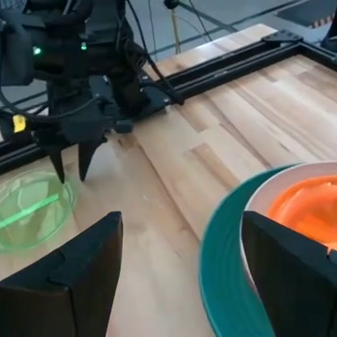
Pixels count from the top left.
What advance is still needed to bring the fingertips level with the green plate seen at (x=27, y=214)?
about 306 mm

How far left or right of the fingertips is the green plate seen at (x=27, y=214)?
left 209 mm

